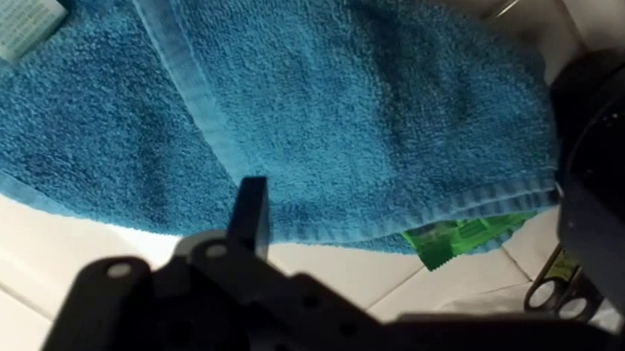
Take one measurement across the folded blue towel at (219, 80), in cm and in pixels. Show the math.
Physical span ≈ 23.1 cm
Opposite edges: (23, 54), (555, 125)
Span in the image = √((555 − 23)² + (125 − 54)²) = 537 px
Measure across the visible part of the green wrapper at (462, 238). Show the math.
Physical span ≈ 5.9 cm
Opposite edges: (415, 252), (526, 221)
Span in the image = √((526 − 415)² + (252 − 221)²) = 115 px
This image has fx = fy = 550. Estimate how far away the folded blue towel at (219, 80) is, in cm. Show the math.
Distance = focal length × physical span / span in the image = 550 × 23.1 / 537 = 23.7 cm
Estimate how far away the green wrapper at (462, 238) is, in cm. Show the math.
Distance = focal length × physical span / span in the image = 550 × 5.9 / 115 = 28.2 cm
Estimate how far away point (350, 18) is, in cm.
22.5
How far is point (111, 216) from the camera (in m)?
0.258
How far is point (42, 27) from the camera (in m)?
0.229
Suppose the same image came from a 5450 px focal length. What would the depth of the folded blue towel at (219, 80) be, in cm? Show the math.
Distance = focal length × physical span / span in the image = 5450 × 23.1 / 537 = 234.4 cm
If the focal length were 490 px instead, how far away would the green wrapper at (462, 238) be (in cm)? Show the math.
Distance = focal length × physical span / span in the image = 490 × 5.9 / 115 = 25.1 cm
